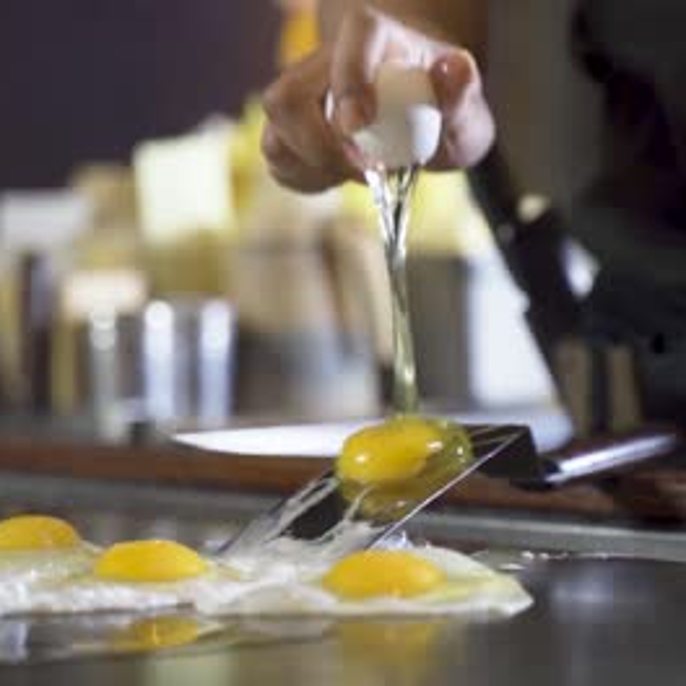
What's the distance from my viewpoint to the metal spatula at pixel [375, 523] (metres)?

About 1.54 m.

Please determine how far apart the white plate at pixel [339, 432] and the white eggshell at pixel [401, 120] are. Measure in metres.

About 0.20 m.

